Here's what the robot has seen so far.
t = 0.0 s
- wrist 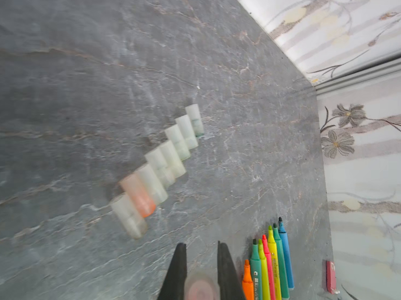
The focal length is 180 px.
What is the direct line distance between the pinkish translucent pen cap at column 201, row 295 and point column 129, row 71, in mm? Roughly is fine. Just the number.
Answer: 176
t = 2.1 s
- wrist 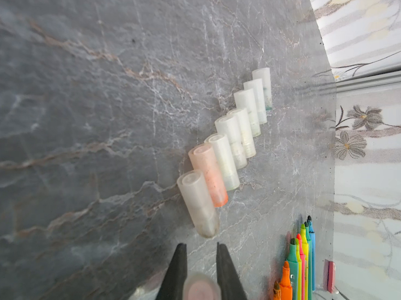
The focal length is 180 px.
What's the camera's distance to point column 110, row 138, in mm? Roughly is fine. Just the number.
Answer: 77
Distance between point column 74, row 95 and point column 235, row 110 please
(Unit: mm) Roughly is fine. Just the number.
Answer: 101
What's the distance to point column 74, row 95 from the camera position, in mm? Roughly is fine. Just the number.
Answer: 68
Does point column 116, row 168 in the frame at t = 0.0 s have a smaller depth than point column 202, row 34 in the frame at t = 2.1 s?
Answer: no
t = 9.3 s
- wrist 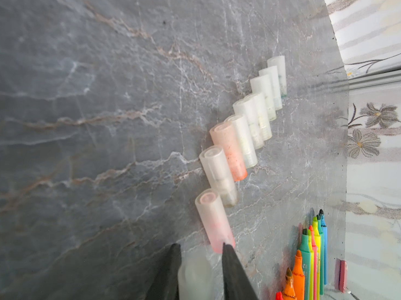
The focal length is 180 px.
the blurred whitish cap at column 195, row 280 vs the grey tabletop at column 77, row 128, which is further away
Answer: blurred whitish cap
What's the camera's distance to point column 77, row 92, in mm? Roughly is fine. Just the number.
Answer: 67
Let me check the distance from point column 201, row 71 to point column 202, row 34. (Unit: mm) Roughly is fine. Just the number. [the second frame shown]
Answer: 23
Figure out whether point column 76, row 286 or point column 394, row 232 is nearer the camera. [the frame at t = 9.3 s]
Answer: point column 76, row 286
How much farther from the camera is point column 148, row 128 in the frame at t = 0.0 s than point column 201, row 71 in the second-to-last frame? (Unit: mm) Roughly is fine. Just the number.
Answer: 65
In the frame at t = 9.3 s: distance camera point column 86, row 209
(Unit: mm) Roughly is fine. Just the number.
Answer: 70
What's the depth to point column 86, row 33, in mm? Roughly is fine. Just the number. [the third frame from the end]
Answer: 153
